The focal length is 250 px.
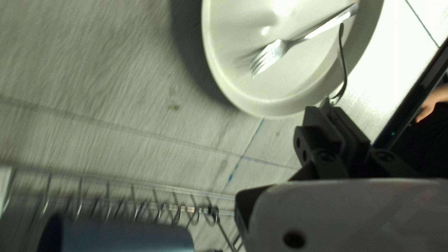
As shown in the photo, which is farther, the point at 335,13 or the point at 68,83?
the point at 335,13

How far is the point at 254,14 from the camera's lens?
29.9cm

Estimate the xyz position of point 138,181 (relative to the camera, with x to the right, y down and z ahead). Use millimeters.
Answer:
(-111, 73, 332)

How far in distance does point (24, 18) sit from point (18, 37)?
1.7cm

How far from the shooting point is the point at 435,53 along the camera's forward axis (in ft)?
1.70

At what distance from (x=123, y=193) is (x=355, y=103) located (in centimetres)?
42.7

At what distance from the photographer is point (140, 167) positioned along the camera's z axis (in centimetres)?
32.4

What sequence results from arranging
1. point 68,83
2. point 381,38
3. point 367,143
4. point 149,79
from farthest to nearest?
point 381,38, point 149,79, point 68,83, point 367,143

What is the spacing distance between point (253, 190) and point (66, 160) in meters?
0.25

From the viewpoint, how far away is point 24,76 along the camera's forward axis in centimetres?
23.0

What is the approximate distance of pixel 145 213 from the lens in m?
0.36

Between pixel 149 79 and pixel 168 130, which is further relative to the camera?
pixel 168 130

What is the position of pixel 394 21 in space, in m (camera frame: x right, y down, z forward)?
(0.289, -0.176, 0.424)

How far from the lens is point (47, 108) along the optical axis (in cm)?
24.9

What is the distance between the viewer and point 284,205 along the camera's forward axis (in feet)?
0.24

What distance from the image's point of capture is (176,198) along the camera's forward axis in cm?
37.4

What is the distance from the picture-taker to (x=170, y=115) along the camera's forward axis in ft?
1.03

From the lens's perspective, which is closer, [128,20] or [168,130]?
[128,20]

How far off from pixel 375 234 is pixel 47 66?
27.8 cm

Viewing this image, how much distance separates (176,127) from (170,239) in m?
0.13

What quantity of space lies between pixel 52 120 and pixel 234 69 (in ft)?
0.69

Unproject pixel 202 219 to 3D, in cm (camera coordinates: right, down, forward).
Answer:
(-3.4, 15.6, 42.1)

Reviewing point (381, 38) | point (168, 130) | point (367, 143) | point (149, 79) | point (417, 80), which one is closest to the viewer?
point (367, 143)
